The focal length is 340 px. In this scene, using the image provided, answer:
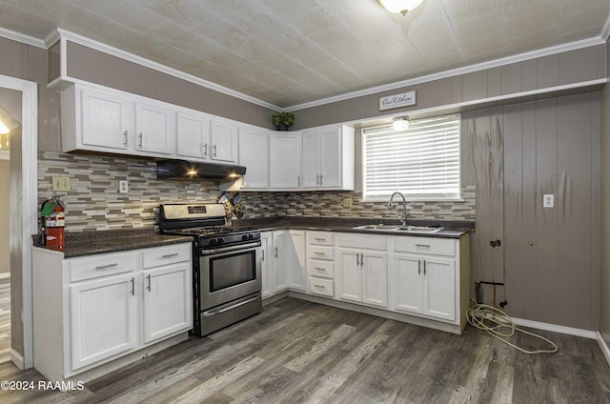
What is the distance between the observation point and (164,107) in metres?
2.96

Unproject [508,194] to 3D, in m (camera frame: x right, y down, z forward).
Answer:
(1.85, -0.07, 3.06)

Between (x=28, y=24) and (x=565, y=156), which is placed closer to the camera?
(x=28, y=24)

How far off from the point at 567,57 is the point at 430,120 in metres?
1.18

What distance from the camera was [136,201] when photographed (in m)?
3.03

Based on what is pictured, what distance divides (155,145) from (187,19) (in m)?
1.09

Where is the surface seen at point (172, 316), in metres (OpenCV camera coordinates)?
(-1.03, 0.90, 2.63)

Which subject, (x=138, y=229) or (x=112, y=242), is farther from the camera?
(x=138, y=229)

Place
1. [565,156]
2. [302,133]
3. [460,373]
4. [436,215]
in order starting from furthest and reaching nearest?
[302,133] > [436,215] > [565,156] > [460,373]

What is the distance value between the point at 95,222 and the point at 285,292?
2.10m

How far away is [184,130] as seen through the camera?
3.12m

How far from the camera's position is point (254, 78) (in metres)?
3.33

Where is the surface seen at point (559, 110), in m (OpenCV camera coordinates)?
(2.14, -0.77, 2.82)

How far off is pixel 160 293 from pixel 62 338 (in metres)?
0.64

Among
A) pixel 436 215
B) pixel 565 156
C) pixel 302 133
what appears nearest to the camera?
pixel 565 156

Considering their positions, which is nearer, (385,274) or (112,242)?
(112,242)

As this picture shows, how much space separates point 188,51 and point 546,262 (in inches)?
138

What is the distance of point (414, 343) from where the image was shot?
8.86 ft

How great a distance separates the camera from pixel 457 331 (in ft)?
9.39

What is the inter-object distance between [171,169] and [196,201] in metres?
0.62

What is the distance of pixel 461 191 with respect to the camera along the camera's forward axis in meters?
3.31

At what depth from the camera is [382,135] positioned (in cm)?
387

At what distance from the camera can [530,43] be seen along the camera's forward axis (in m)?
2.60
